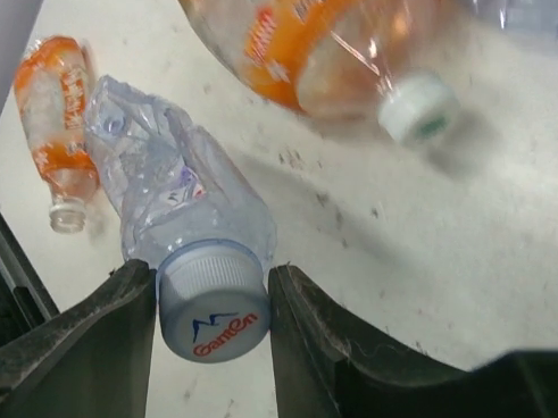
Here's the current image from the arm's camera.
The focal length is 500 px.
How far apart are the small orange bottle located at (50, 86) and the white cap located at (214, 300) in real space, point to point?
Approx. 0.402 meters
